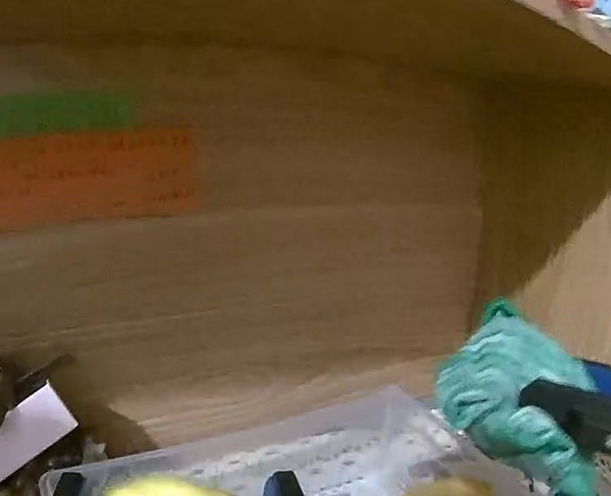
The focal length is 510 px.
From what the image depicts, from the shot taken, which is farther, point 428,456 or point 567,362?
point 428,456

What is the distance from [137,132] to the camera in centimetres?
33.1

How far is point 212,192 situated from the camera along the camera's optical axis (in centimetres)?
37.0

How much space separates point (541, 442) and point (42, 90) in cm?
33.0

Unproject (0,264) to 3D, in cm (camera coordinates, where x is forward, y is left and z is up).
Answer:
(29.6, 20.2, -0.4)

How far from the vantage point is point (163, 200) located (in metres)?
0.35

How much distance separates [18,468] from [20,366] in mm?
82

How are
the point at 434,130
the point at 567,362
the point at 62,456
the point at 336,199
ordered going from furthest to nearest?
the point at 434,130
the point at 336,199
the point at 62,456
the point at 567,362

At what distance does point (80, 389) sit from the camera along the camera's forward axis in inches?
13.45

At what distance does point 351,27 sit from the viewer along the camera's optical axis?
0.30 metres

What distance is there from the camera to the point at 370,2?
0.23 meters

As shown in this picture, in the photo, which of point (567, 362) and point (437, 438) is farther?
point (437, 438)

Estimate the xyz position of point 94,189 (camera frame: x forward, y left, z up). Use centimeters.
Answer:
(32.3, 14.0, 4.4)

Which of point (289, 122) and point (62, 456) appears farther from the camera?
point (289, 122)

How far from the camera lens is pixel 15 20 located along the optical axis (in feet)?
0.73

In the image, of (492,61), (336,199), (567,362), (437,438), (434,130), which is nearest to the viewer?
(567,362)

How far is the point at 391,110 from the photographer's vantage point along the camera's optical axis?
43.9cm

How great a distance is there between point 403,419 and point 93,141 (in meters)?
0.29

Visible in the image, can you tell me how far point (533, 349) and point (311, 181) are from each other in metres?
0.27

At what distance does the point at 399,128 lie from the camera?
448 millimetres

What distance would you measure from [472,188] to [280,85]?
23.9 cm

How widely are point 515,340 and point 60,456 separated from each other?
11.17 inches

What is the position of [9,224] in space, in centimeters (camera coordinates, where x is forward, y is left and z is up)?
(29.5, 19.2, 2.3)
